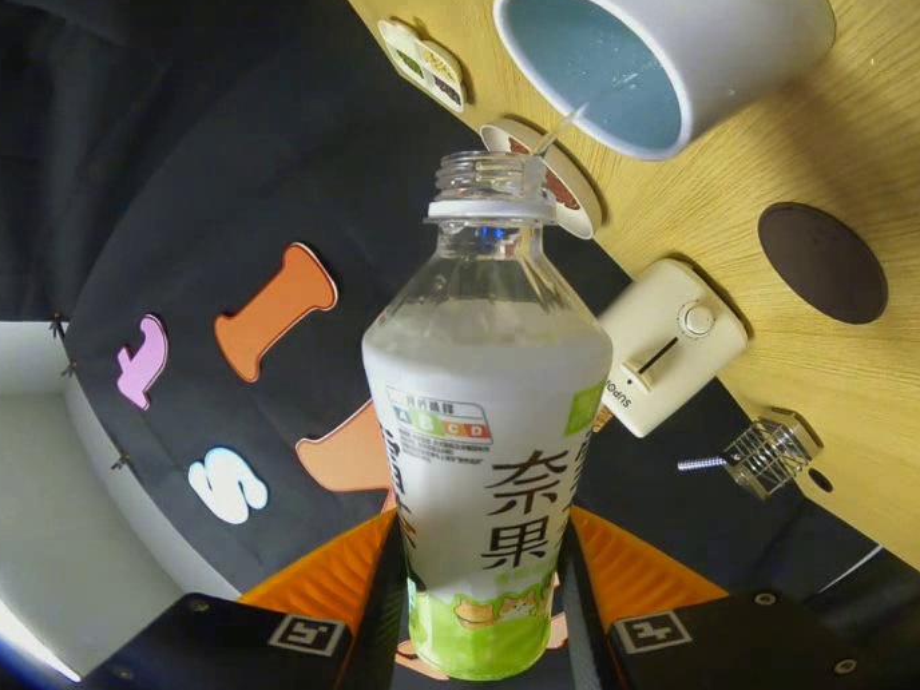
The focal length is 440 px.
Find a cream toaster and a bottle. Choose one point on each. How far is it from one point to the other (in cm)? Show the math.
Cream toaster: pixel (669, 341), depth ≈ 33.6 cm
Bottle: pixel (487, 423), depth ≈ 8.1 cm
Difference across the image ≈ 14.9 cm
Depth difference = 33.6 − 8.1 = 25.5 cm
Distance = √(difference across the image² + depth difference²) = √(14.9² + 25.5²) = 29.5 cm
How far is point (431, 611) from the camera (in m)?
0.113
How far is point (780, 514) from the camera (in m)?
0.570
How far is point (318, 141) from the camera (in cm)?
66.0
